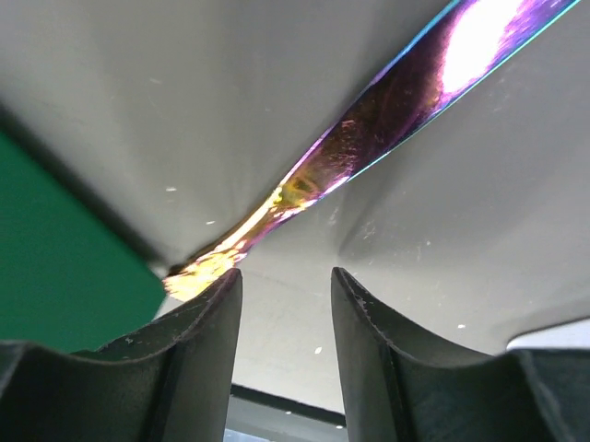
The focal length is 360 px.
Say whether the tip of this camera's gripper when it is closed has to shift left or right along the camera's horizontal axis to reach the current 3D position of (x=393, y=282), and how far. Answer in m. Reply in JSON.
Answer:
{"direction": "right", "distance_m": 0.047}

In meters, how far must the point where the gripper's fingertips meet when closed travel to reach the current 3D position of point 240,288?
0.022

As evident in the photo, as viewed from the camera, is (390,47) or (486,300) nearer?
(390,47)

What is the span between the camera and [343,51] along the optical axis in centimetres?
8.9

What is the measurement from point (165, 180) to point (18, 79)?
0.176 feet

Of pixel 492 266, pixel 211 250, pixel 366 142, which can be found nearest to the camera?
pixel 366 142

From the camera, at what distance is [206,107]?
0.354ft

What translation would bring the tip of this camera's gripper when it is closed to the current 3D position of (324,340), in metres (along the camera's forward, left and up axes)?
(0.067, -0.021, -0.049)

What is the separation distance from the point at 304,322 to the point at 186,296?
0.067 meters

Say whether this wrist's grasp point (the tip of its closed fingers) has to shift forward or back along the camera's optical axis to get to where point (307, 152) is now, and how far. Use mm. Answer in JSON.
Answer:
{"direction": "back", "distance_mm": 35}

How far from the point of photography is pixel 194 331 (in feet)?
0.265

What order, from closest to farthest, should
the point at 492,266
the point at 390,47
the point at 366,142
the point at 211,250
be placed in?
the point at 390,47
the point at 366,142
the point at 492,266
the point at 211,250

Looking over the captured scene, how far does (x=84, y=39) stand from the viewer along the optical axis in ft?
0.324

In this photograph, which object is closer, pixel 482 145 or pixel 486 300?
pixel 482 145

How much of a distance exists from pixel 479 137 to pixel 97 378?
0.337ft

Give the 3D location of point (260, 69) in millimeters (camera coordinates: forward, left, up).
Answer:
(96, 9, 41)

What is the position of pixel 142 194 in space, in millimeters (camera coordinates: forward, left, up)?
(144, 61, 12)

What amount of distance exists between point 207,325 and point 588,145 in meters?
0.109

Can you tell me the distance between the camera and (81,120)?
121 millimetres

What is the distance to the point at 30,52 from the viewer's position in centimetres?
10.5

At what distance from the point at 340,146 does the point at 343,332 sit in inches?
2.25

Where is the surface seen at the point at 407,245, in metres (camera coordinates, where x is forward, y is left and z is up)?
(0.138, -0.043, -0.008)

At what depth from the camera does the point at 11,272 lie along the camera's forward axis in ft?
0.388

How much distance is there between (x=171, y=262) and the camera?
0.591ft

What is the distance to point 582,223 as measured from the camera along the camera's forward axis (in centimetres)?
11.5

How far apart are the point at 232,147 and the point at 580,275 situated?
135mm
